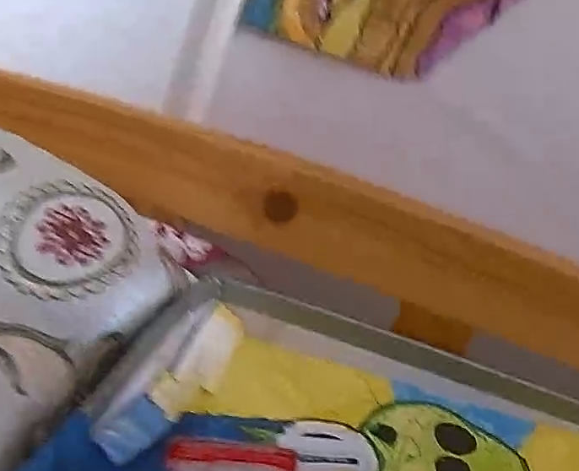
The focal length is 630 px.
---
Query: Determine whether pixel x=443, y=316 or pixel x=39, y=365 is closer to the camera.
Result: pixel x=39, y=365
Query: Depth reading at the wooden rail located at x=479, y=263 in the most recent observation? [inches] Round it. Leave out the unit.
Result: 13
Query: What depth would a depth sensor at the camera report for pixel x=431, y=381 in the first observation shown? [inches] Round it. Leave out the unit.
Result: 14
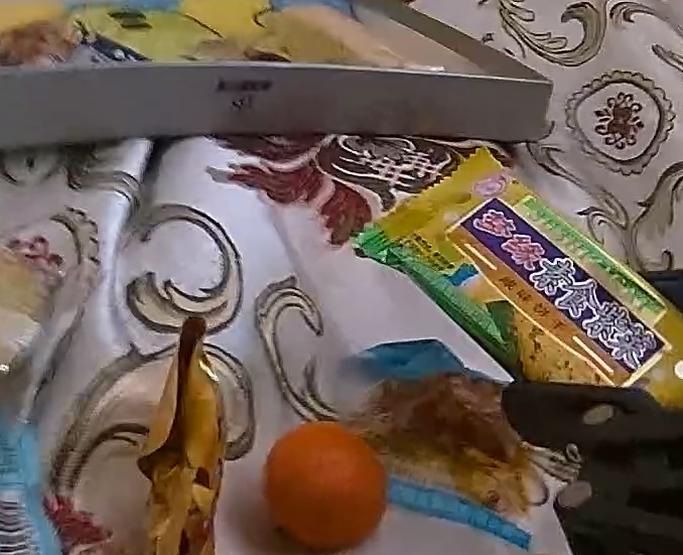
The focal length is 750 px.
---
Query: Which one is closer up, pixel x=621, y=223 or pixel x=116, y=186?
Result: pixel x=116, y=186
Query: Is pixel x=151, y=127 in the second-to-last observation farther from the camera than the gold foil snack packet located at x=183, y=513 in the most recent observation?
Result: yes
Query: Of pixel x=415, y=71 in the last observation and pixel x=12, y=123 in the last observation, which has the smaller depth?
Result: pixel x=12, y=123 in the last observation
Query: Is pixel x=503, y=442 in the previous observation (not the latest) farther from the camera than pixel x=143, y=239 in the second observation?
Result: yes
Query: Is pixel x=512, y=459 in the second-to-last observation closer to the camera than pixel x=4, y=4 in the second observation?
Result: yes
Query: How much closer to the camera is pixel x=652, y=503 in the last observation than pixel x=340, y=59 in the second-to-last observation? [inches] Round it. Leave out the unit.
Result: 11
